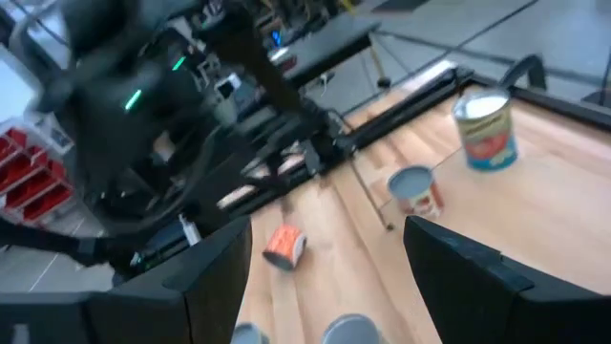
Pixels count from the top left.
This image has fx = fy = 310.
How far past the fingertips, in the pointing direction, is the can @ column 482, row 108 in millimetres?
321

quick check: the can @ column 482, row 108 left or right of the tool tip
right

